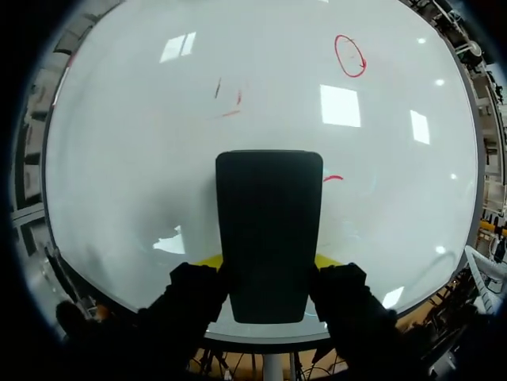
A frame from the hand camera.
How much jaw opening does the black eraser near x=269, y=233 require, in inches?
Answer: 1.9
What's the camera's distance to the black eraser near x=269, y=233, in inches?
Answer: 3.1
